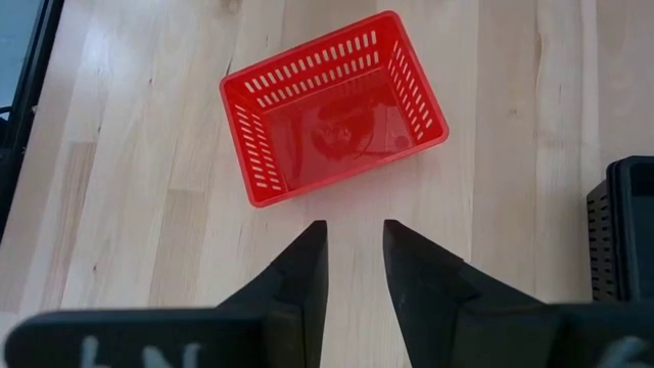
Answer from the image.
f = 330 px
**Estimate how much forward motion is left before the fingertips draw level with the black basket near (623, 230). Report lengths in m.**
0.081 m

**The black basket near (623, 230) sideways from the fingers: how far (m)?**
0.169 m to the right

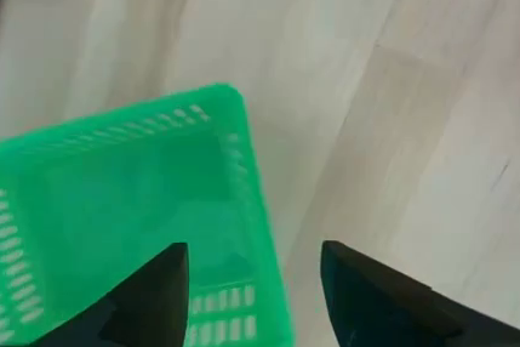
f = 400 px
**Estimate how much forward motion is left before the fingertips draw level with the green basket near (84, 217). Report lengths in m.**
0.105 m

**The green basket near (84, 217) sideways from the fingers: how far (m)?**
0.084 m to the left

